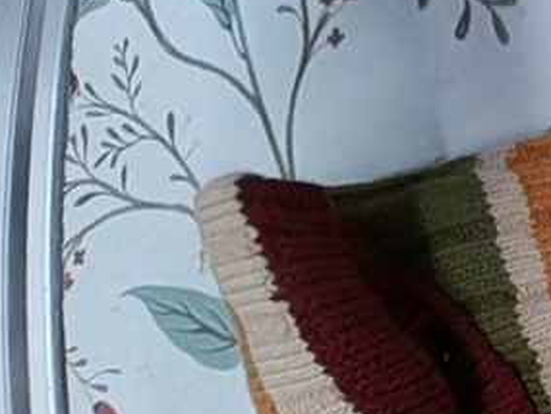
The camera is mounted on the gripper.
Input: How far back from the lens is pixel column 229, row 296?
Output: 97 millimeters
Input: How far is pixel column 176, row 387 located from pixel column 229, row 296?
Output: 50 millimeters
Input: Say whether pixel column 385, row 149 sits closer to the lens than pixel column 451, row 409 does. Write 1 for yes and 0 for no.
Output: 0
Input: What's the distance from my viewpoint to pixel column 171, row 405?
Output: 137 millimeters
Input: Tell me the distance between the camera and pixel column 290, row 14.
Output: 145 millimeters
Input: How far into the scene is pixel column 163, row 49, counting from the camera?
Output: 160 millimeters
